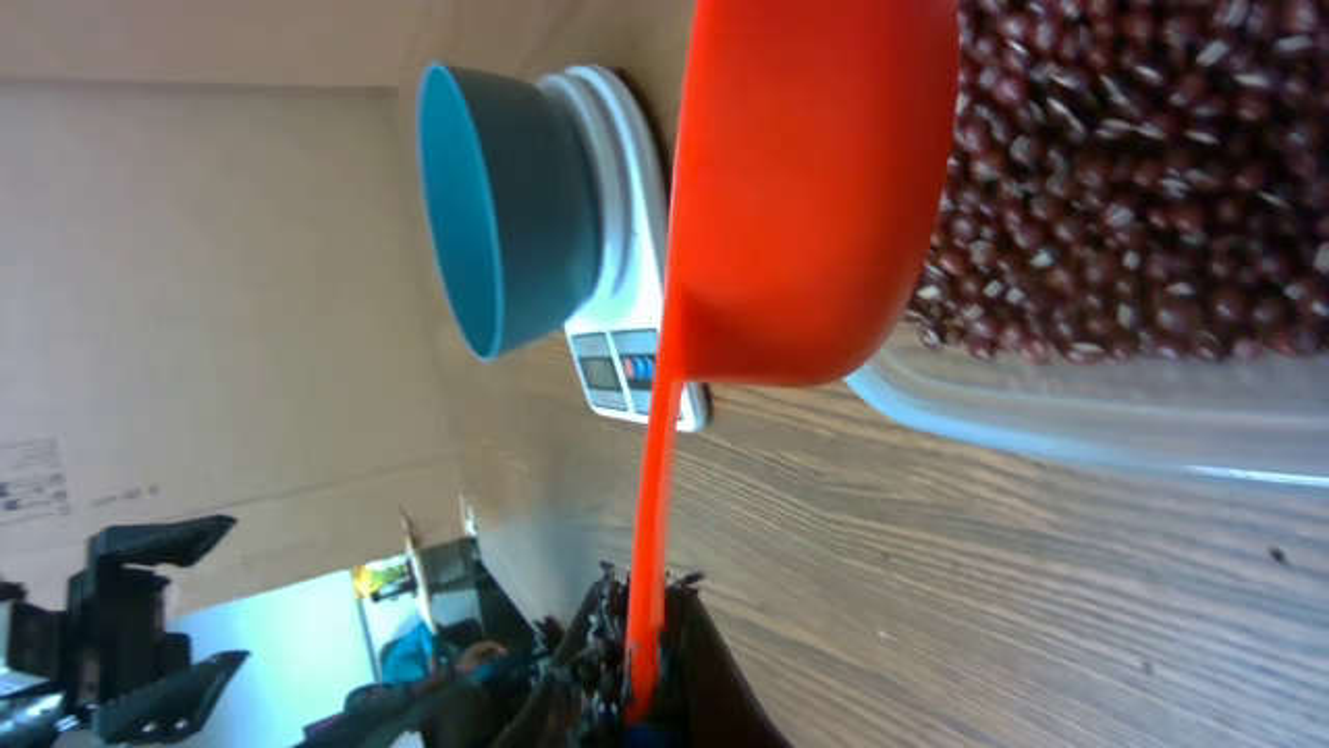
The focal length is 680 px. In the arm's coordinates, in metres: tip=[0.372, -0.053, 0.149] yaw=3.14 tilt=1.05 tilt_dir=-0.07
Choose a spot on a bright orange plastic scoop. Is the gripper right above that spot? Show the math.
Bright orange plastic scoop: pixel (819, 86)
Spot straight below the gripper: (1209, 400)
Offset right in the image ≈ -0.004 m
Offset up in the image ≈ 0.069 m
Image right, in the arm's axes = (cos(yaw), sin(yaw)) = (cos(3.14), sin(3.14)) = (-1.000, 0.002)
Image up, in the arm's axes = (-sin(yaw), cos(yaw)) = (-0.002, -1.000)
Move = offset right × image right + offset up × image up = -0.004 × (-1.000, 0.002) + 0.069 × (-0.002, -1.000) = (0.004, -0.069) m
New position = tip + move = (0.372, -0.053) + (0.004, -0.069) = (0.376, -0.122) m
Distance to move = √(0.004² + (-0.069)²) = 0.069 m
Lined up (within 0.02 m)? 0.069 ≥ 0.02, so no
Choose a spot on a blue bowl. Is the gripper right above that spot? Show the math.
Blue bowl: pixel (505, 173)
Spot straight below the gripper: (1209, 400)
Offset right in the image ≈ -0.258 m
Offset up in the image ≈ 0.039 m
Image right, in the arm's axes = (cos(yaw), sin(yaw)) = (cos(3.14), sin(3.14)) = (-1.000, 0.002)
Image up, in the arm's axes = (-sin(yaw), cos(yaw)) = (-0.002, -1.000)
Move = offset right × image right + offset up × image up = -0.258 × (-1.000, 0.002) + 0.039 × (-0.002, -1.000) = (0.258, -0.040) m
New position = tip + move = (0.372, -0.053) + (0.258, -0.040) = (0.630, -0.093) m
Distance to move = √(0.258² + (-0.040)²) = 0.261 m
Lined up (within 0.02 m)? 0.261 ≥ 0.02, so no
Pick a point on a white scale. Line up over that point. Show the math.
White scale: pixel (611, 329)
Spot straight below the gripper: (1209, 400)
Offset right in the image ≈ -0.304 m
Offset up in the image ≈ -0.063 m (measured parallel to the ground, though from here the point appears above the landing spot)
Image right, in the arm's axes = (cos(yaw), sin(yaw)) = (cos(3.14), sin(3.14)) = (-1.000, 0.002)
Image up, in the arm's axes = (-sin(yaw), cos(yaw)) = (-0.002, -1.000)
Move = offset right × image right + offset up × image up = -0.304 × (-1.000, 0.002) + (-0.063) × (-0.002, -1.000) = (0.304, 0.062) m
New position = tip + move = (0.372, -0.053) + (0.304, 0.062) = (0.676, 0.009) m
Distance to move = √(0.304² + 0.062²) = 0.310 m
Lined up to begin with (within 0.02 m)? 0.310 ≥ 0.02, so no
